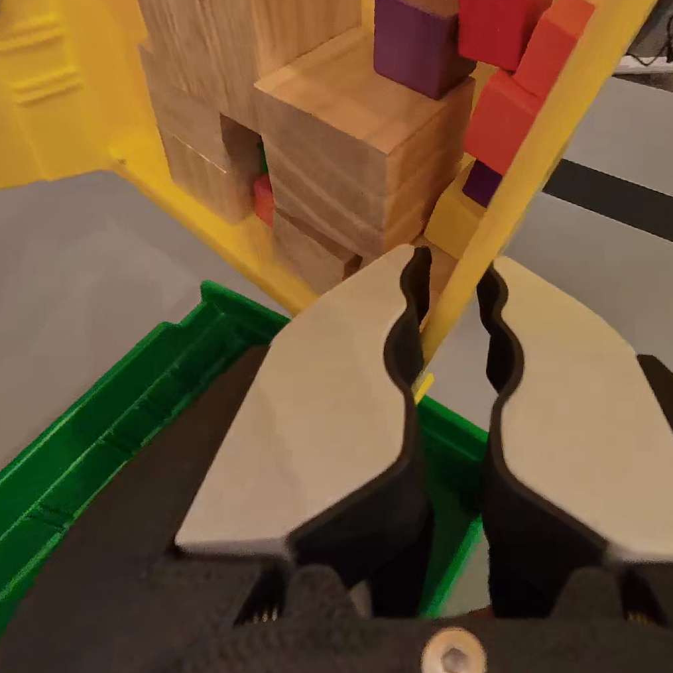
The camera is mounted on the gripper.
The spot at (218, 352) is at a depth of 14 inches.
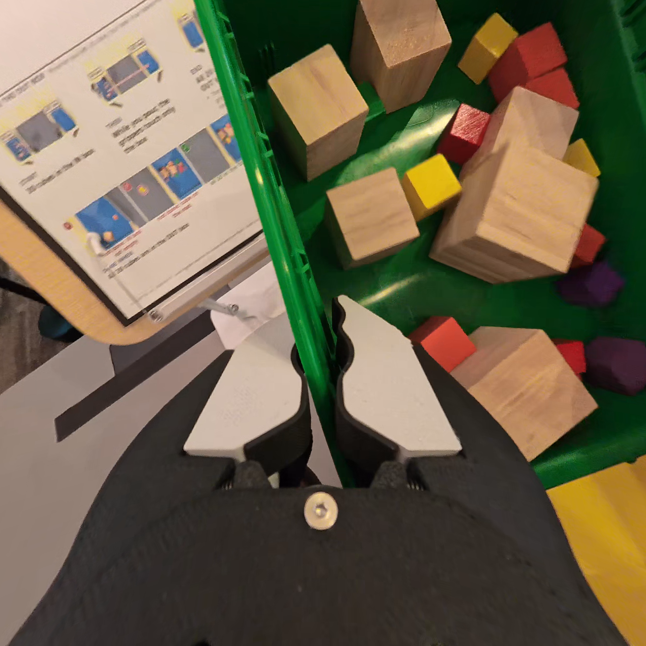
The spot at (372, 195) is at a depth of 6 inches.
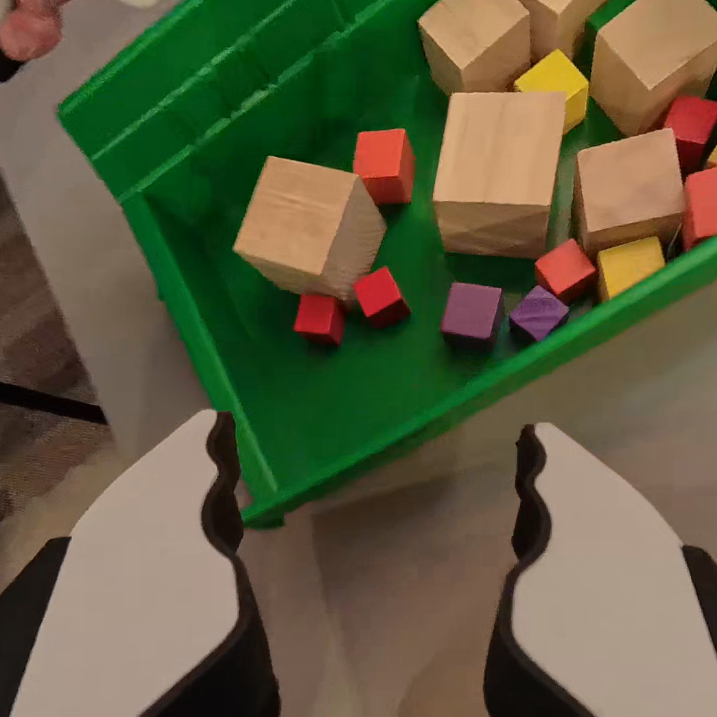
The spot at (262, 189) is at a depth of 12 inches.
